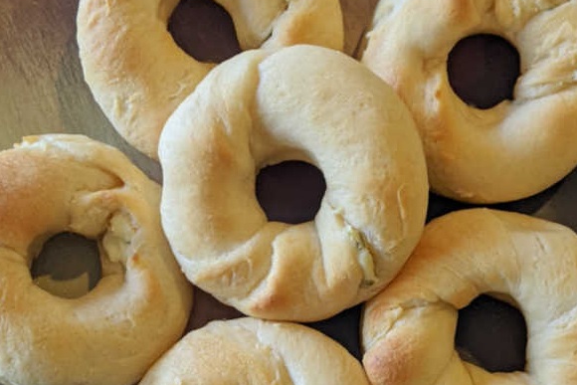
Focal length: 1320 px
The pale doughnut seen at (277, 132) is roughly 10.0 cm across.
